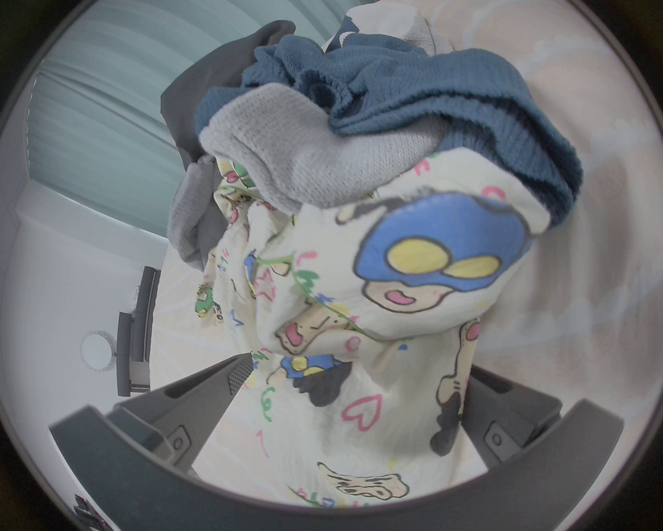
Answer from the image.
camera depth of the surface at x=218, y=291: 6.8 inches
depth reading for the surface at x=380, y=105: 2.7 inches
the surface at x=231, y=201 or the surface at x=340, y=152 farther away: The surface at x=231, y=201
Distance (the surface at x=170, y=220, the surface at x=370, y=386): 8.5 inches
